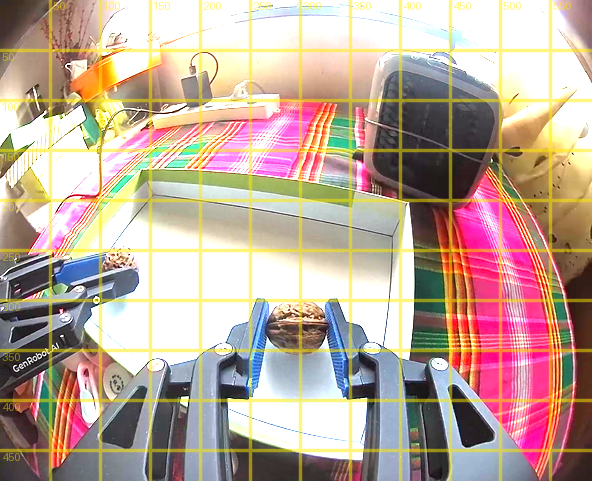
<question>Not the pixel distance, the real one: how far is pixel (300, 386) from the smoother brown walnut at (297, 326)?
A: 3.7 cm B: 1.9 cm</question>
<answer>A: 3.7 cm</answer>
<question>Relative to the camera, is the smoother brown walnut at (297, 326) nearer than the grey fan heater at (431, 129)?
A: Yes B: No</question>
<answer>A: Yes</answer>
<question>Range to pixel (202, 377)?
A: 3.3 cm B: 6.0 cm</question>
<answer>B: 6.0 cm</answer>
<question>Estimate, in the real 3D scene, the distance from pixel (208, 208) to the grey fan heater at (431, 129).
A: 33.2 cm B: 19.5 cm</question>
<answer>B: 19.5 cm</answer>
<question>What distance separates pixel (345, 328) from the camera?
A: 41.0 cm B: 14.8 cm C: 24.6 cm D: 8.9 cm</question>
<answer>D: 8.9 cm</answer>
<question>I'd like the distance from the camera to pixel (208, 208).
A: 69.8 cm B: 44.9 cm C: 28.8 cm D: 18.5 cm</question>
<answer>D: 18.5 cm</answer>
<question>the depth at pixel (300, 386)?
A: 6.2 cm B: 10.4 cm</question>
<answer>B: 10.4 cm</answer>
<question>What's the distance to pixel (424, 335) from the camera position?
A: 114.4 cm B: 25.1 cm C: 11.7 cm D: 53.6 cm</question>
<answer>C: 11.7 cm</answer>
